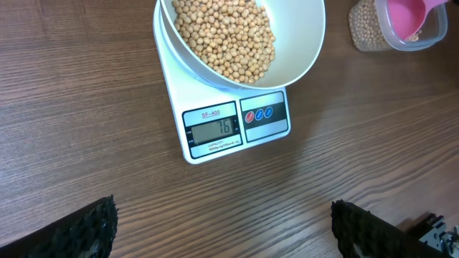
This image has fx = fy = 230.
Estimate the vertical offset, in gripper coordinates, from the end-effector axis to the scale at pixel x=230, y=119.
The gripper's vertical error to the scale at pixel x=230, y=119, expressed in its own frame, is 4.0 centimeters down.
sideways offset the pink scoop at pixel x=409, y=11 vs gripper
Estimate: 26.4 centimeters to the right.
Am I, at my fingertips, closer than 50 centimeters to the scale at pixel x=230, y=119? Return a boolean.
true
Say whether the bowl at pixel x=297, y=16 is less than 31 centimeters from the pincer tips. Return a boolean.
true
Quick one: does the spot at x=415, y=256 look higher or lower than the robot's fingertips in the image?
In the image, the spot at x=415, y=256 appears lower than the robot's fingertips.
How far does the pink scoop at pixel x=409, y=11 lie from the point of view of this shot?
The pink scoop at pixel x=409, y=11 sits about 34.1 centimeters away.
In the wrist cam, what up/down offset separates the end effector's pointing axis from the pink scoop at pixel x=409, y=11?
You need 8.0 centimeters up.
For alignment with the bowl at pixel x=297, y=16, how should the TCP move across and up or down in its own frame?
To line the gripper up with the bowl at pixel x=297, y=16 in its own frame, it should move 7.5 centimeters to the right and 7.1 centimeters up.
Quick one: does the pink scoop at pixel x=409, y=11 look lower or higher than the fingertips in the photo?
In the photo, the pink scoop at pixel x=409, y=11 appears higher than the fingertips.
